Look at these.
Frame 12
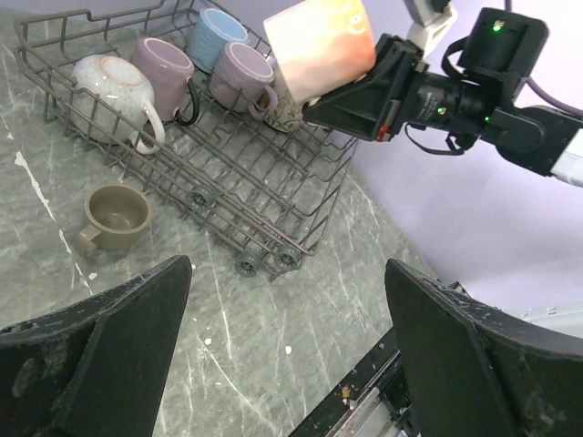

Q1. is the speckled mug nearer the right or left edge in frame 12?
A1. Left

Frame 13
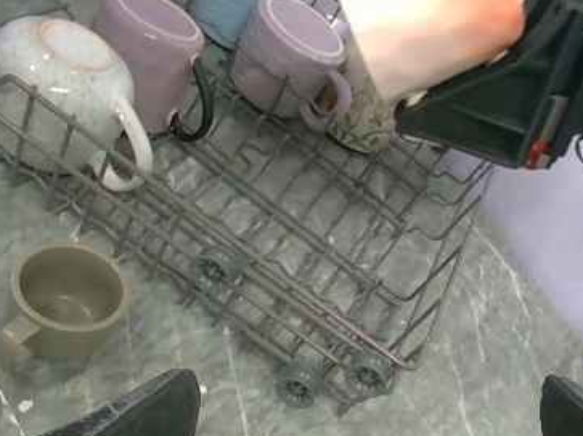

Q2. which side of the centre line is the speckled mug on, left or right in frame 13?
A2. Left

